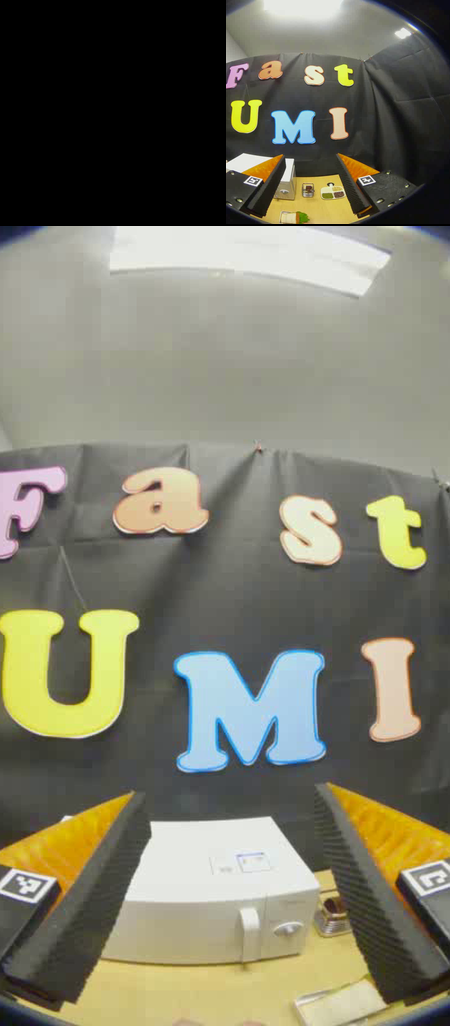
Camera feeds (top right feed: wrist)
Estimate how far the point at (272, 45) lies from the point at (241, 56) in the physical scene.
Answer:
Looks like 767 millimeters.
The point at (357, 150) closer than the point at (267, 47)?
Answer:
Yes
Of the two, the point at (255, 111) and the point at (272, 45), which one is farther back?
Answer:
The point at (272, 45) is the more distant one.
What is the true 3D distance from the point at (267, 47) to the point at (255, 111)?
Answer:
I'd say 1865 millimeters.
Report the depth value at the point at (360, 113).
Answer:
Around 915 millimeters.
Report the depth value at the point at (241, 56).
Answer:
It's 993 millimeters away.
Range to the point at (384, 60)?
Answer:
Around 810 millimeters.
